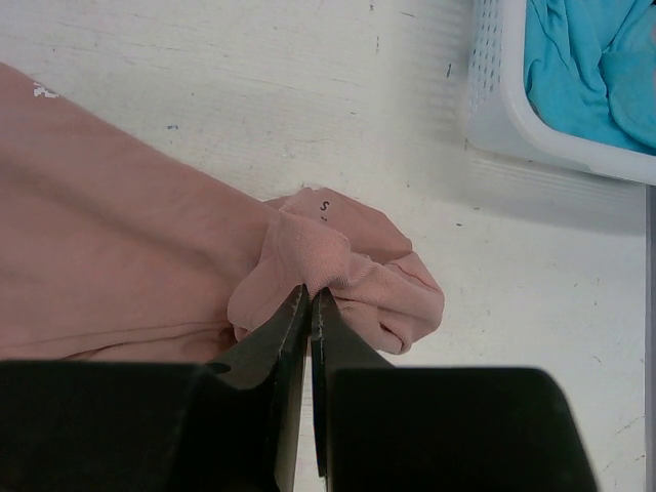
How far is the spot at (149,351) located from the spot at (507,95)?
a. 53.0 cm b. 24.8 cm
b. 24.8 cm
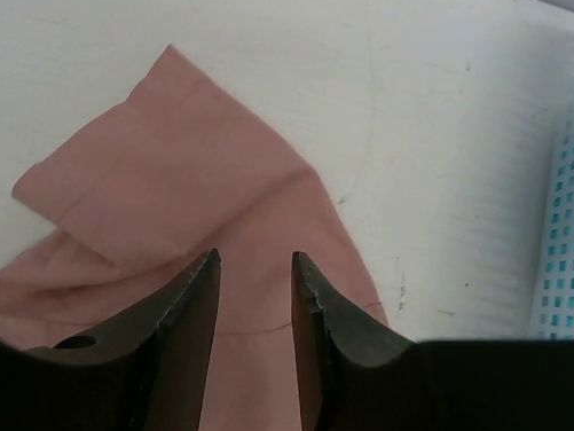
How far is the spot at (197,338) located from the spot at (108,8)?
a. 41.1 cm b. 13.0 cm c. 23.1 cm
c. 23.1 cm
